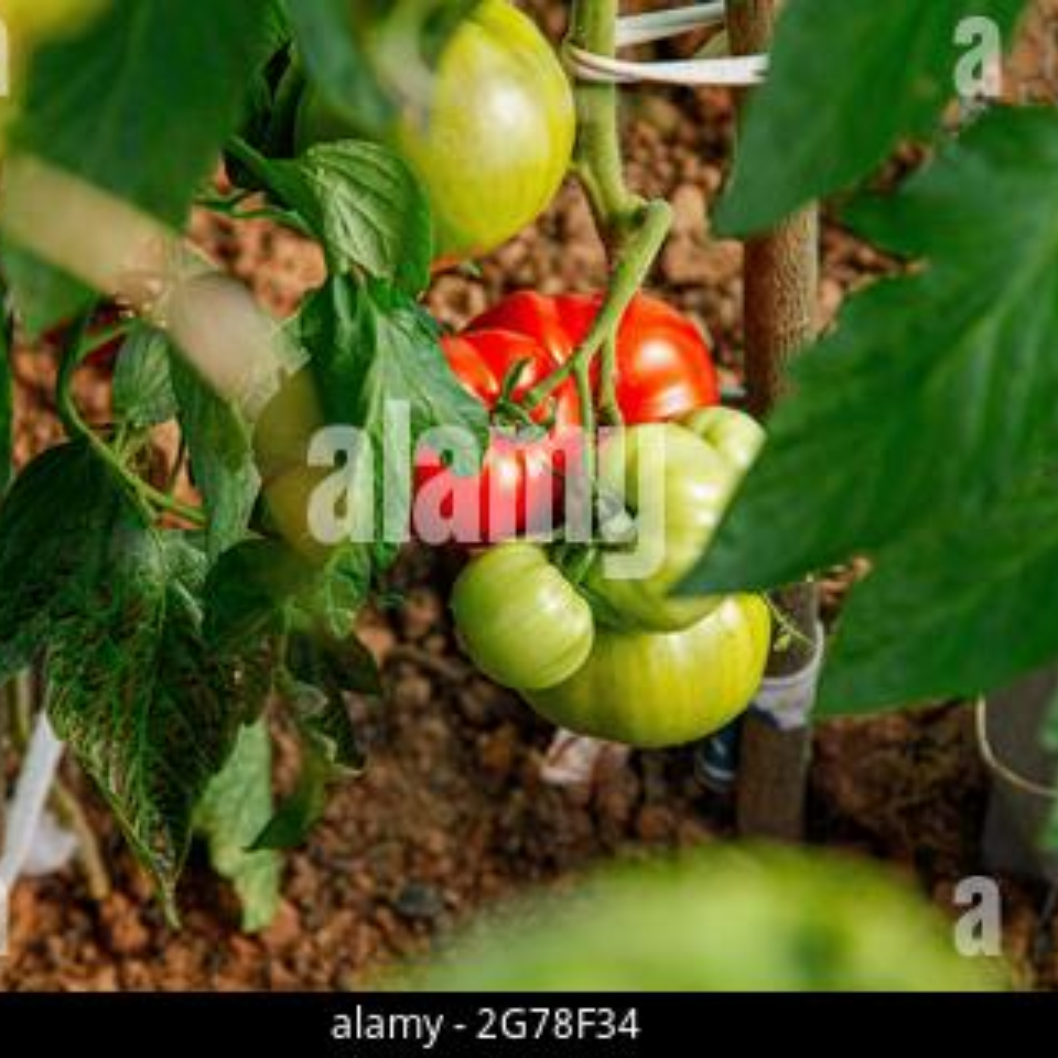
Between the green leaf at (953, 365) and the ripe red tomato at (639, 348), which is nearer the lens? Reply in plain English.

Looks like the green leaf.

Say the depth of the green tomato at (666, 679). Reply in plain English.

That's 1120 millimeters.

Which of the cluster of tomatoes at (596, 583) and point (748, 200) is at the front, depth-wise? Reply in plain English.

Point (748, 200), I think.

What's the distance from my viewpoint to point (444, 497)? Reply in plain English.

1113 millimeters or so.

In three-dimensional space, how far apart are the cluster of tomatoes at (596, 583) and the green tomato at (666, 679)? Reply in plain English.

About 40 millimeters apart.

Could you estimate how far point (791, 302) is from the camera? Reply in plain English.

About 1223 millimeters from the camera.

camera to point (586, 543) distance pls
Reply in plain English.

Point (586, 543) sits about 1107 millimeters away.

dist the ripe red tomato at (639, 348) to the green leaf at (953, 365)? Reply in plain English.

That's roughly 427 millimeters.

